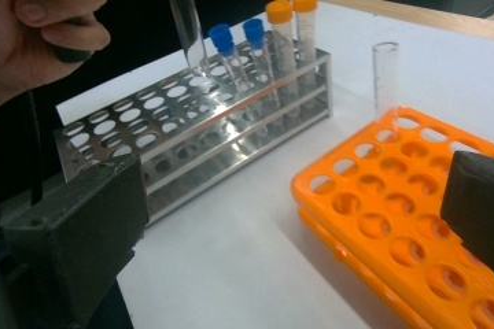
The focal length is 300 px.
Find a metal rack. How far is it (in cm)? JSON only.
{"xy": [188, 122], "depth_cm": 23.9}
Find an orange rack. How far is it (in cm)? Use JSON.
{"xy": [368, 191], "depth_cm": 19.6}
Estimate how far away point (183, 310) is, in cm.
20.8
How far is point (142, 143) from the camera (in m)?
0.234
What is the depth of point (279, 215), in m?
0.249
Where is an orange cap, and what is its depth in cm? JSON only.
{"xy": [284, 17], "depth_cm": 23.3}
